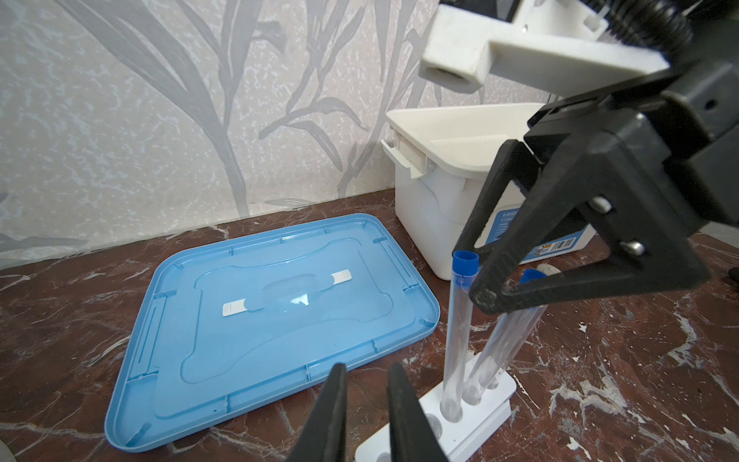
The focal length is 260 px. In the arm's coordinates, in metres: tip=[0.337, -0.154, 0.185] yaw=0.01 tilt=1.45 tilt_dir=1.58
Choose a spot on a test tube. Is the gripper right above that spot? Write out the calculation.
Test tube: pixel (465, 262)
Where the gripper would land: below the picture
Gap right in the picture ≈ 0.063 m
Gap up in the picture ≈ 0.071 m
Picture right, in the arm's axes = (cos(yaw), sin(yaw)) = (cos(0.01), sin(0.01)) = (1.000, 0.010)
Picture up, in the arm's axes = (-sin(yaw), cos(yaw)) = (-0.010, 1.000)
Move = gap right × picture right + gap up × picture up = 0.063 × (1.000, 0.010) + 0.071 × (-0.010, 1.000) = (0.062, 0.072) m
Goal = tip + move = (0.337, -0.154) + (0.062, 0.072) = (0.399, -0.082) m
Distance to move = √(0.062² + 0.072²) = 0.095 m
Lined up (within 0.02 m)? 0.095 ≥ 0.02, so no
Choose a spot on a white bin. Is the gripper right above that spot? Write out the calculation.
White bin: pixel (429, 166)
Where the gripper would land: below the picture
Gap right in the picture ≈ 0.076 m
Gap up in the picture ≈ 0.240 m
Picture right, in the arm's axes = (cos(yaw), sin(yaw)) = (cos(0.01), sin(0.01)) = (1.000, 0.010)
Picture up, in the arm's axes = (-sin(yaw), cos(yaw)) = (-0.010, 1.000)
Move = gap right × picture right + gap up × picture up = 0.076 × (1.000, 0.010) + 0.240 × (-0.010, 1.000) = (0.074, 0.241) m
Goal = tip + move = (0.337, -0.154) + (0.074, 0.241) = (0.411, 0.087) m
Distance to move = √(0.074² + 0.241²) = 0.252 m
Lined up (within 0.02 m)? 0.252 ≥ 0.02, so no
